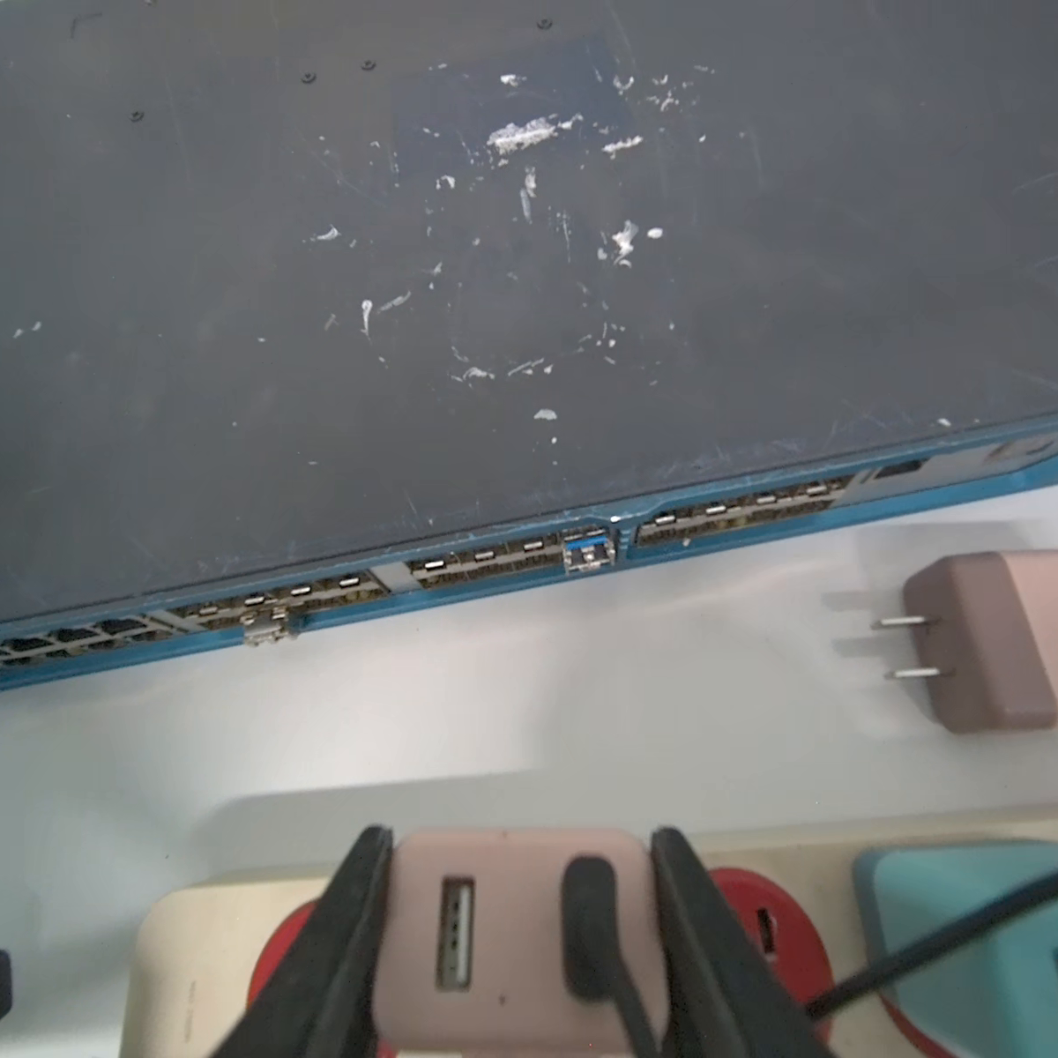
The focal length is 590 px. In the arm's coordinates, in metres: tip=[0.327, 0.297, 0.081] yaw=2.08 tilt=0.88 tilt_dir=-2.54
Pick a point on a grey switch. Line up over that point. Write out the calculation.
Grey switch: pixel (510, 272)
Going straight down, the gripper lands at: (521, 859)
Error right in the picture: about -0.007 m
Error up in the picture: about 0.147 m
Picture right, in the arm's axes = (cos(yaw), sin(yaw)) = (cos(2.08), sin(2.08)) = (-0.487, 0.873)
Picture up, in the arm's axes = (-sin(yaw), cos(yaw)) = (-0.873, -0.487)
Move = error right * picture right + error up * picture up = -0.007 * (-0.487, 0.873) + 0.147 * (-0.873, -0.487) = (-0.125, -0.078) m
Target = tip + move = (0.327, 0.297) + (-0.125, -0.078) = (0.202, 0.219) m
Length of the move = sqrt((-0.125)^2 + (-0.078)^2) = 0.147 m
Lined up to begin with (within 0.02 m)? 0.147 >= 0.02, so no
